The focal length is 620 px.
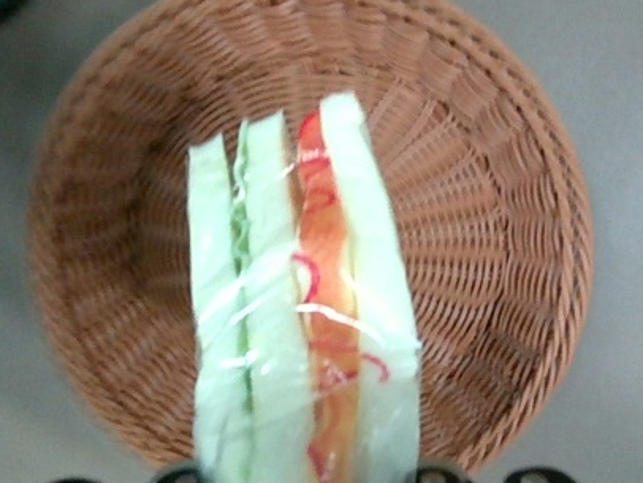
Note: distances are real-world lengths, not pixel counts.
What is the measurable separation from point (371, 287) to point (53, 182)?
260 mm

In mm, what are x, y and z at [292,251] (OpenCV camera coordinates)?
(-6, 2, 124)

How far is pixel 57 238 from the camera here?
344 mm

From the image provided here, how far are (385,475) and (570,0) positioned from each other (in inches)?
11.77

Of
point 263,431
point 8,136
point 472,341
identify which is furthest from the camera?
point 8,136

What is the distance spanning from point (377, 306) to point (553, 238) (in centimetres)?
21.3

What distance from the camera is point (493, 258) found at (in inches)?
13.59

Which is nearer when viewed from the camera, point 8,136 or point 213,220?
point 213,220

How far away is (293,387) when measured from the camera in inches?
4.54

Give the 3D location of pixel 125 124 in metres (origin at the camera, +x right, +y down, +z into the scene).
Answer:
(-0.105, -0.064, 0.344)

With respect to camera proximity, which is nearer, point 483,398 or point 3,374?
point 483,398

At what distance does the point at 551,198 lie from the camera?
0.976ft

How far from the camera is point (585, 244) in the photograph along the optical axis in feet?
0.965

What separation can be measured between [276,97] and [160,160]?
7.7 centimetres

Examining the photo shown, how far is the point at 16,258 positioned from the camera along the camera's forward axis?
0.408 meters

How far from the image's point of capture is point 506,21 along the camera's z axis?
0.328 meters

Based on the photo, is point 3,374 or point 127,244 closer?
point 127,244

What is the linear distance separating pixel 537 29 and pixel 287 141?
0.246 meters

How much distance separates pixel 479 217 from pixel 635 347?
0.126m

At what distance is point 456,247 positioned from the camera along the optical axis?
346 millimetres

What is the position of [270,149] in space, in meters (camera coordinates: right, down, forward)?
(-0.011, -0.020, 0.136)

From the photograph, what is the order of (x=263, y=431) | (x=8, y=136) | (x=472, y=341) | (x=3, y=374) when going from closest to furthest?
(x=263, y=431) → (x=472, y=341) → (x=8, y=136) → (x=3, y=374)

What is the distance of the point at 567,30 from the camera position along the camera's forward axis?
32.3 cm
